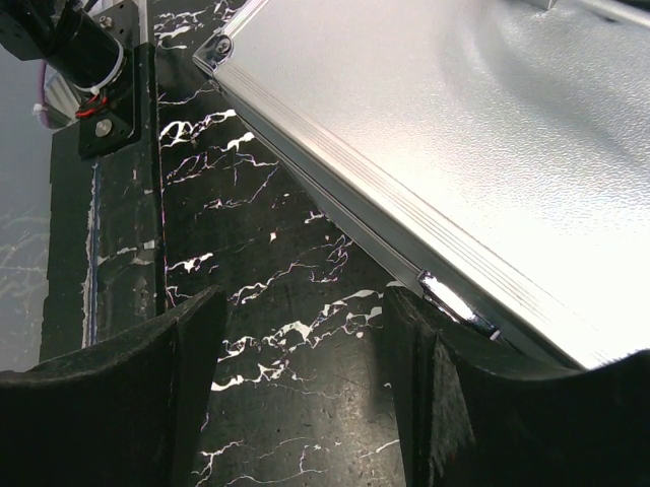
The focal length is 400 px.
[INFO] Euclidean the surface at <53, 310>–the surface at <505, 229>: 384 mm
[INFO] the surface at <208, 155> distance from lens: 346 mm
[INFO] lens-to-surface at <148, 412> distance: 80 mm
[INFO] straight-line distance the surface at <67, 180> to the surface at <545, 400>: 458 mm
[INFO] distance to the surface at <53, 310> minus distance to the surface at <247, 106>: 216 mm
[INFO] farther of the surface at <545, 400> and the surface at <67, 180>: The surface at <67, 180>
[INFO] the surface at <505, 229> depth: 95 mm
